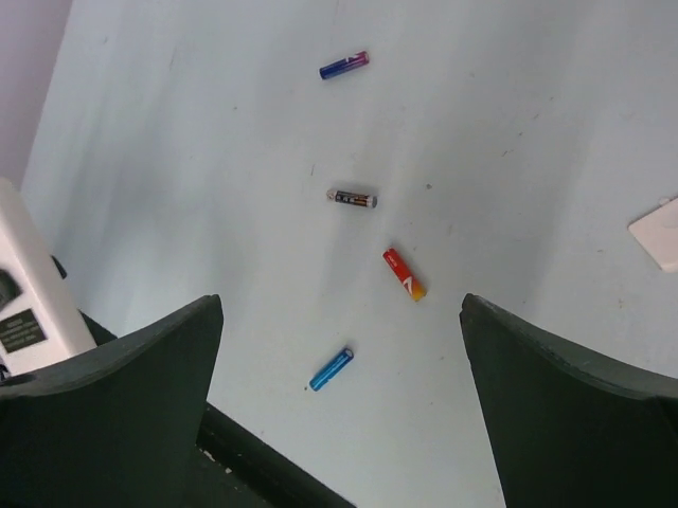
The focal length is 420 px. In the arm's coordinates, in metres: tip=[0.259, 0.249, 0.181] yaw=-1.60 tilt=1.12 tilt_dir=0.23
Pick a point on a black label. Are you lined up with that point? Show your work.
Black label: pixel (22, 332)
Spot straight below the gripper: (453, 312)
Error right in the image ≈ -0.164 m
Error up in the image ≈ -0.011 m
Image right, in the arm's axes = (cos(yaw), sin(yaw)) = (cos(-1.60), sin(-1.60)) = (-0.029, -1.000)
Image up, in the arm's axes = (-sin(yaw), cos(yaw)) = (1.000, -0.029)
Move = error right * image right + error up * image up = -0.164 * (-0.029, -1.000) + (-0.011) * (1.000, -0.029) = (-0.006, 0.164) m
Target = tip + move = (0.259, 0.249) + (-0.006, 0.164) = (0.253, 0.413) m
Distance to move = sqrt((-0.006)^2 + 0.164^2) = 0.164 m
Lined up (within 0.02 m)? 0.164 >= 0.02, so no
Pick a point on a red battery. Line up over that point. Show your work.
Red battery: pixel (404, 274)
Spot straight below the gripper: (453, 312)
Error right in the image ≈ -0.032 m
Error up in the image ≈ 0.027 m
Image right, in the arm's axes = (cos(yaw), sin(yaw)) = (cos(-1.60), sin(-1.60)) = (-0.029, -1.000)
Image up, in the arm's axes = (-sin(yaw), cos(yaw)) = (1.000, -0.029)
Move = error right * image right + error up * image up = -0.032 * (-0.029, -1.000) + 0.027 * (1.000, -0.029) = (0.028, 0.031) m
Target = tip + move = (0.259, 0.249) + (0.028, 0.031) = (0.287, 0.280) m
Distance to move = sqrt(0.028^2 + 0.031^2) = 0.042 m
Lined up already (within 0.02 m)? 0.042 >= 0.02, so no
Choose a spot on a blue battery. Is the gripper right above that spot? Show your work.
Blue battery: pixel (344, 357)
Spot straight below the gripper: (453, 312)
Error right in the image ≈ -0.084 m
Error up in the image ≈ -0.032 m
Image right, in the arm's axes = (cos(yaw), sin(yaw)) = (cos(-1.60), sin(-1.60)) = (-0.029, -1.000)
Image up, in the arm's axes = (-sin(yaw), cos(yaw)) = (1.000, -0.029)
Move = error right * image right + error up * image up = -0.084 * (-0.029, -1.000) + (-0.032) * (1.000, -0.029) = (-0.030, 0.085) m
Target = tip + move = (0.259, 0.249) + (-0.030, 0.085) = (0.229, 0.334) m
Distance to move = sqrt((-0.030)^2 + 0.085^2) = 0.090 m
Lined up (within 0.02 m)? 0.090 >= 0.02, so no
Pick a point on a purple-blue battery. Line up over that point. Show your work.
Purple-blue battery: pixel (331, 71)
Spot straight below the gripper: (453, 312)
Error right in the image ≈ -0.086 m
Error up in the image ≈ 0.202 m
Image right, in the arm's axes = (cos(yaw), sin(yaw)) = (cos(-1.60), sin(-1.60)) = (-0.029, -1.000)
Image up, in the arm's axes = (-sin(yaw), cos(yaw)) = (1.000, -0.029)
Move = error right * image right + error up * image up = -0.086 * (-0.029, -1.000) + 0.202 * (1.000, -0.029) = (0.204, 0.080) m
Target = tip + move = (0.259, 0.249) + (0.204, 0.080) = (0.463, 0.329) m
Distance to move = sqrt(0.204^2 + 0.080^2) = 0.219 m
Lined up already (within 0.02 m)? 0.219 >= 0.02, so no
